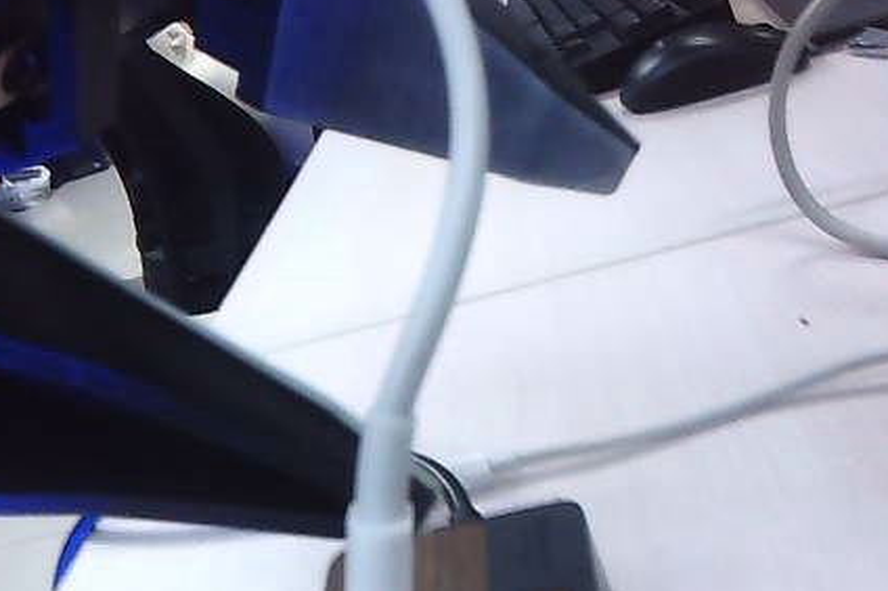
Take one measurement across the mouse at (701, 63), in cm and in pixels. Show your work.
Actual size ≈ 4.7 cm
Edge pixels: (692, 27), (710, 98)
Size in pixels = √((710 − 692)² + (98 − 27)²) = 73 px
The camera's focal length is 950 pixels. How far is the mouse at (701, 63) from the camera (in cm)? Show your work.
Distance from the camera = focal length × actual size ÷ size in pixels = 950 × 4.7 ÷ 73 = 61.2 cm
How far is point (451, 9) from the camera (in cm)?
11.6
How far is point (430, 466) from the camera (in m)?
0.336
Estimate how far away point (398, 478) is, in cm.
9.0
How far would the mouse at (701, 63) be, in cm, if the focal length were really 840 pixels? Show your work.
Distance from the camera = focal length × actual size ÷ size in pixels = 840 × 4.7 ÷ 73 = 54.1 cm
